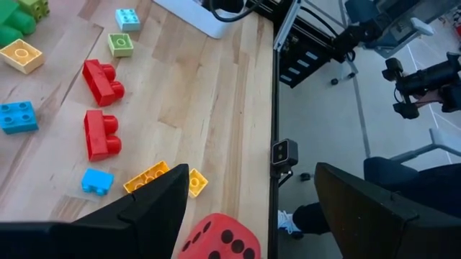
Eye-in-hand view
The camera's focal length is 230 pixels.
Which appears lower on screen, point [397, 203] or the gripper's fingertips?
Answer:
Point [397, 203].
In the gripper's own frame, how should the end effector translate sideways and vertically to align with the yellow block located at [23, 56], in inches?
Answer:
11.4 inches to the left / 1.8 inches up.
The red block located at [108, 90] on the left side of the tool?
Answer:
Yes.
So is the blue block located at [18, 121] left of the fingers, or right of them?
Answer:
Left.
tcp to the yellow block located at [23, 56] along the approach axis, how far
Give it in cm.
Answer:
22.5 centimetres.
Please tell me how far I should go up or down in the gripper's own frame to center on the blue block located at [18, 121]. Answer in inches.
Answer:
1.1 inches down.
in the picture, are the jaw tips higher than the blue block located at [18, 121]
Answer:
No.
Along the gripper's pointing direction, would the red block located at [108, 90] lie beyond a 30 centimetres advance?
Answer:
No.
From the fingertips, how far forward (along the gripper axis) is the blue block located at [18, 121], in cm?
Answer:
16.9 centimetres.
